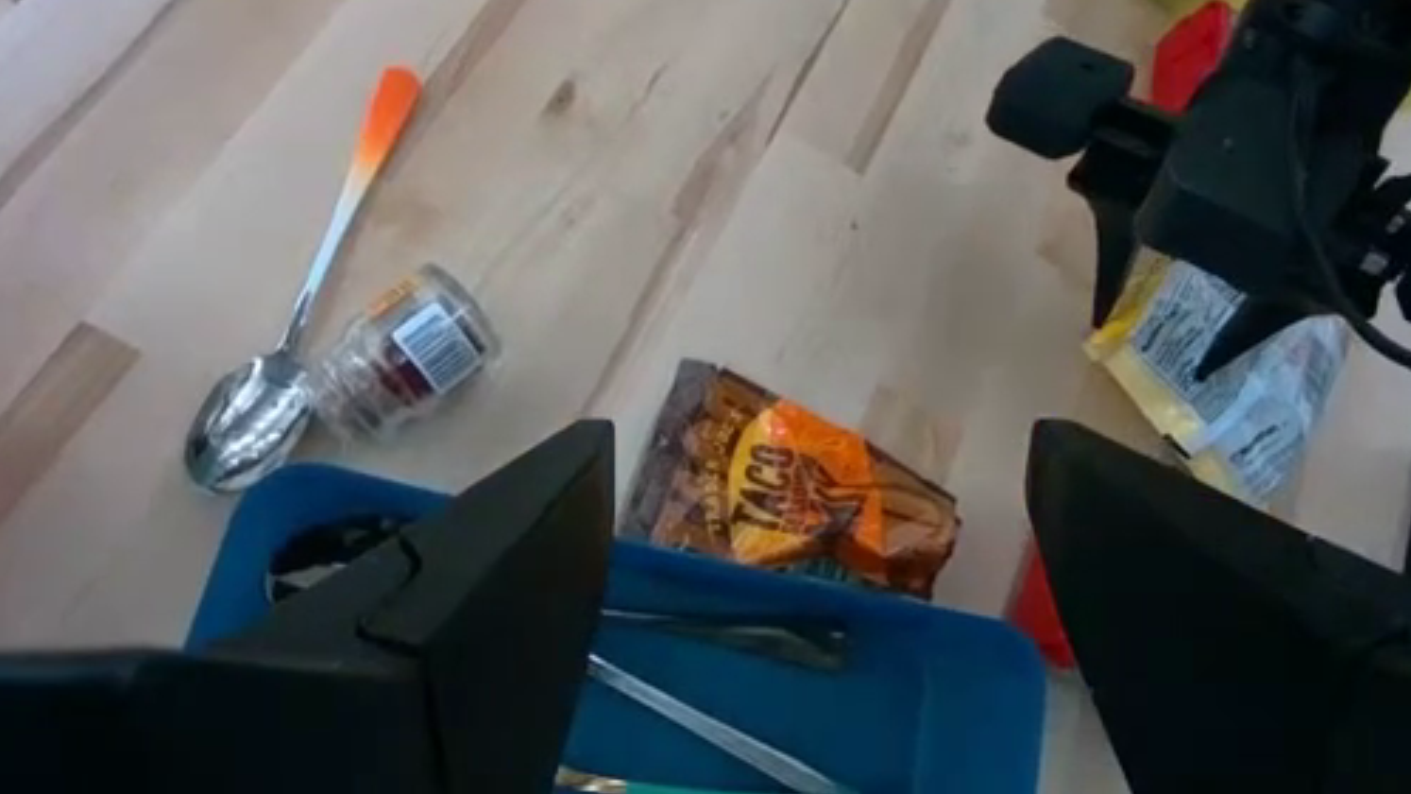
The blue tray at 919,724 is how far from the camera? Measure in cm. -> about 34.7 centimetres
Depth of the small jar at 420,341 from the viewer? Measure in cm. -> about 29.8 centimetres
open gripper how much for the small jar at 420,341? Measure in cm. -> about 3.7 centimetres
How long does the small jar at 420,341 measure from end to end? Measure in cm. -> about 6.0 centimetres
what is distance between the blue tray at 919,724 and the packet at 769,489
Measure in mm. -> about 107 millimetres
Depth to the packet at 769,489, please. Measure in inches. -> about 13.5 inches
